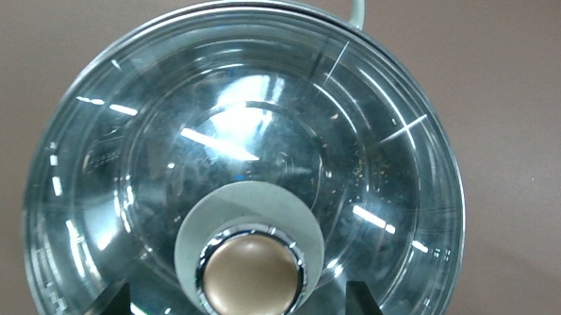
- Locate a tan knob with one point. Don't guess: give none if it isn't shown.
- (251, 279)
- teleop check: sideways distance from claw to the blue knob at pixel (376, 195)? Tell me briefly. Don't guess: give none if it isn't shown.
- none
